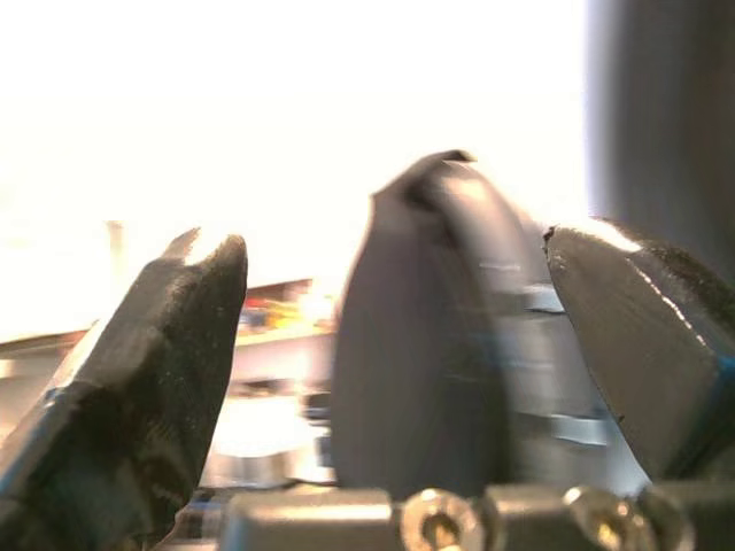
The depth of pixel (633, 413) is 7.4 cm.
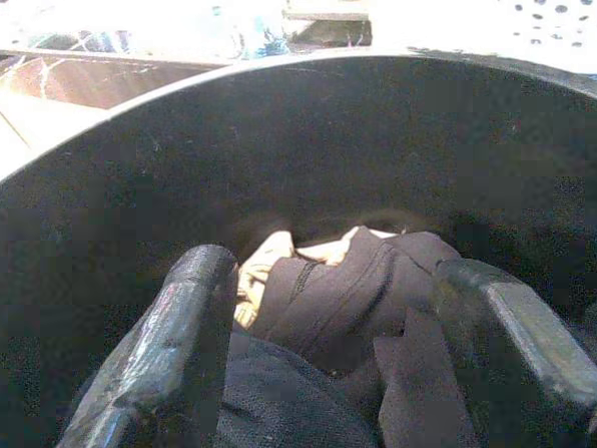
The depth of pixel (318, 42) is 42.4 cm.
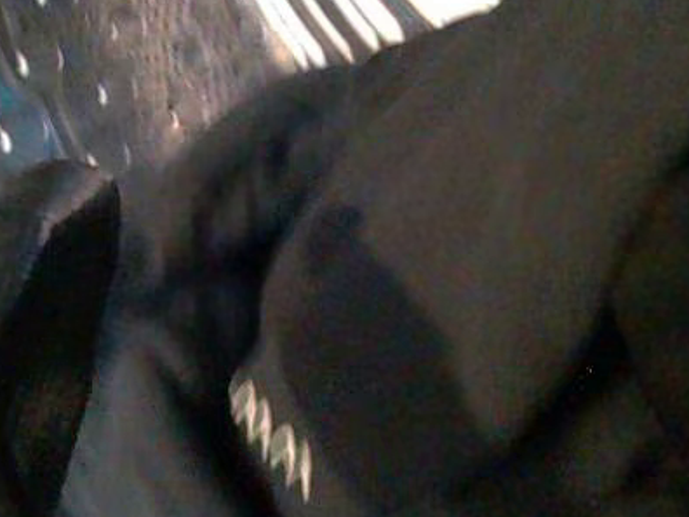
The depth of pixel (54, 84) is 34.9 cm.
